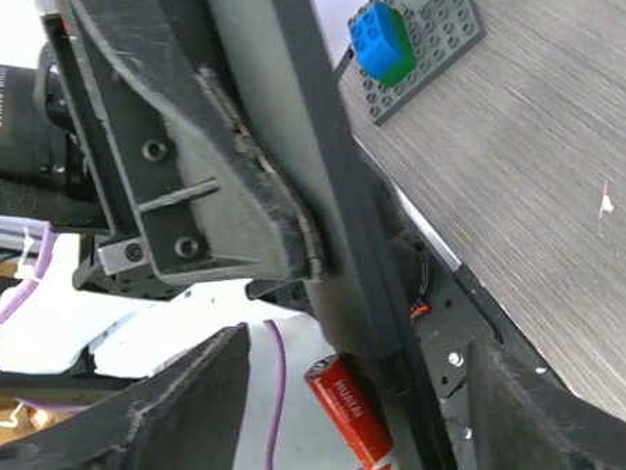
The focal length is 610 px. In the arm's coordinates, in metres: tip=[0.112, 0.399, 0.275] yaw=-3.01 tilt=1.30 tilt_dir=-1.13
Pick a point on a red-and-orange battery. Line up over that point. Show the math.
Red-and-orange battery: at (365, 429)
Spot straight below the gripper: (355, 345)
Error right in the image ~ 0.002 m
Error up in the image ~ -0.020 m
Image right, in the arm's axes = (cos(yaw), sin(yaw)) = (cos(-3.01), sin(-3.01)) = (-0.991, -0.131)
Image up, in the arm's axes = (-sin(yaw), cos(yaw)) = (0.131, -0.991)
Move = error right * image right + error up * image up = 0.002 * (-0.991, -0.131) + (-0.020) * (0.131, -0.991) = (-0.005, 0.020) m
Goal = tip + move = (0.112, 0.399) + (-0.005, 0.020) = (0.107, 0.419) m
Length of the move = sqrt((-0.005)**2 + 0.020**2) = 0.021 m
Lined up before moving (within 0.02 m)? 0.021 >= 0.02, so no
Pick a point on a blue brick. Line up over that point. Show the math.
Blue brick: at (376, 41)
Spot straight below the gripper: (355, 345)
Error right in the image ~ -0.206 m, ignoring height (the point only appears right of the landing spot because of the viewpoint)
Error up in the image ~ 0.304 m
Image right, in the arm's axes = (cos(yaw), sin(yaw)) = (cos(-3.01), sin(-3.01)) = (-0.991, -0.131)
Image up, in the arm's axes = (-sin(yaw), cos(yaw)) = (0.131, -0.991)
Move = error right * image right + error up * image up = -0.206 * (-0.991, -0.131) + 0.304 * (0.131, -0.991) = (0.244, -0.274) m
Goal = tip + move = (0.112, 0.399) + (0.244, -0.274) = (0.356, 0.125) m
Length of the move = sqrt(0.244**2 + (-0.274)**2) = 0.367 m
Lined up before moving (within 0.02 m)? 0.367 >= 0.02, so no
